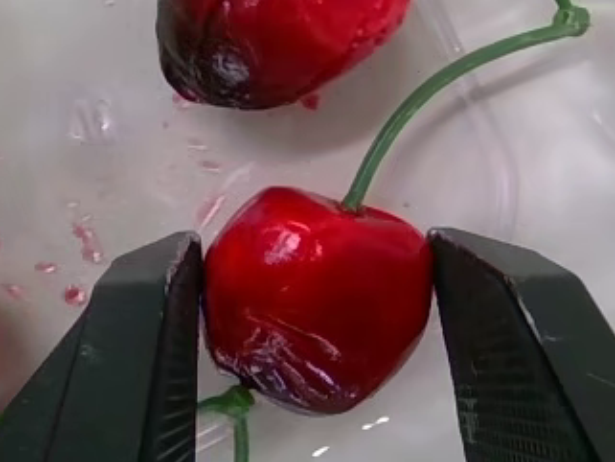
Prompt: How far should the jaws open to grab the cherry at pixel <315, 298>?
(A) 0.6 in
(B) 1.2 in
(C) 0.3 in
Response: (B) 1.2 in

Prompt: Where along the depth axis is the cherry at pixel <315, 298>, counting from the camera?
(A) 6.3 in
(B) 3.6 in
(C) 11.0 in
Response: (B) 3.6 in

